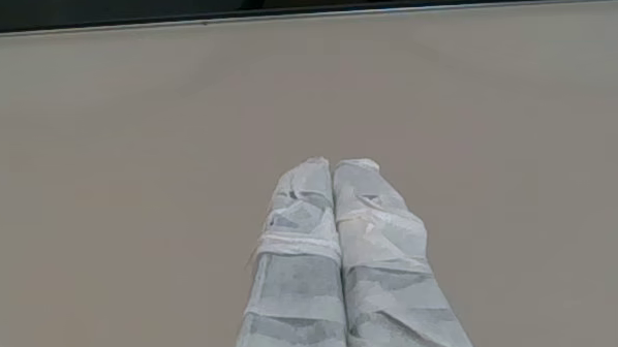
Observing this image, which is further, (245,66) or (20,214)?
(245,66)

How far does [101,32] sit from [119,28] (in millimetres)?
10

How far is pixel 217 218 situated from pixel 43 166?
0.09 m

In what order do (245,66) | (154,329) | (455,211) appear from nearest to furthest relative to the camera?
1. (154,329)
2. (455,211)
3. (245,66)

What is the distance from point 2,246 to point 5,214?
0.059 ft

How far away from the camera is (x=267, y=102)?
1.113 feet

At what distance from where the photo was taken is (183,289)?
26.3 cm

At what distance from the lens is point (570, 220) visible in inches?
11.25

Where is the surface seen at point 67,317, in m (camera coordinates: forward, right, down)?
(0.255, -0.095, 0.057)

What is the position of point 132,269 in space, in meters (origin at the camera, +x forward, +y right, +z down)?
(0.270, -0.073, 0.039)

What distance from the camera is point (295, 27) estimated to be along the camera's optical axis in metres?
0.38

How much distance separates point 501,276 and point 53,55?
26.4 centimetres

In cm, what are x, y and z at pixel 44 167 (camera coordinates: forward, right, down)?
(31.2, -12.5, -0.2)

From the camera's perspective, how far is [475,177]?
303 millimetres

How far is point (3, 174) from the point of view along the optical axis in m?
0.31

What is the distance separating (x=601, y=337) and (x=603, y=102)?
0.13 m

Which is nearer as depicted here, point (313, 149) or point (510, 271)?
point (510, 271)

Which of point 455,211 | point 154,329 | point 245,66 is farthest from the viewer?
point 245,66

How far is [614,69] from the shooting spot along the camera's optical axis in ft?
1.15

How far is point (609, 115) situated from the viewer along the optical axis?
32.9 cm

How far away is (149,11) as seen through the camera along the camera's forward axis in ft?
1.30

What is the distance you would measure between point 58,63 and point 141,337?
7.28 inches
